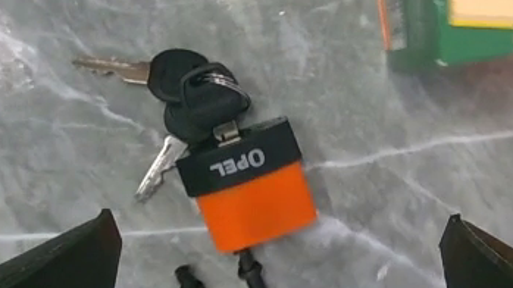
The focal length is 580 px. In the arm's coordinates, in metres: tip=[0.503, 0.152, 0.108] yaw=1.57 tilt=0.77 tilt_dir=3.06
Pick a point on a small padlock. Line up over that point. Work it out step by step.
Small padlock: at (249, 188)
Going straight down, the gripper lands at: (271, 192)
Offset right in the picture ≈ -0.009 m
Offset up in the picture ≈ 0.001 m
Picture right, in the arm's axes = (cos(yaw), sin(yaw)) = (cos(1.57), sin(1.57)) = (0.001, 1.000)
Picture up, in the arm's axes = (-sin(yaw), cos(yaw)) = (-1.000, 0.001)
Move = offset right · picture right + offset up · picture up = -0.009 · (0.001, 1.000) + 0.001 · (-1.000, 0.001) = (-0.001, -0.009) m
Goal = tip + move = (0.503, 0.152) + (-0.001, -0.009) = (0.502, 0.143) m
Distance to move = √((-0.001)² + (-0.009)²) = 0.009 m
Already lined up (within 0.02 m)? 0.009 < 0.02, so yes
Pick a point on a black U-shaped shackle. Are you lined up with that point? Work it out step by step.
Black U-shaped shackle: at (249, 269)
Going straight down, the gripper lands at: (271, 192)
Offset right in the picture ≈ -0.009 m
Offset up in the picture ≈ -0.033 m
Picture right, in the arm's axes = (cos(yaw), sin(yaw)) = (cos(1.57), sin(1.57)) = (0.001, 1.000)
Picture up, in the arm's axes = (-sin(yaw), cos(yaw)) = (-1.000, 0.001)
Move = offset right · picture right + offset up · picture up = -0.009 · (0.001, 1.000) + (-0.033) · (-1.000, 0.001) = (0.033, -0.009) m
Goal = tip + move = (0.503, 0.152) + (0.033, -0.009) = (0.536, 0.143) m
Distance to move = √(0.033² + (-0.009)²) = 0.034 m
Lined up (within 0.02 m)? 0.034 ≥ 0.02, so no
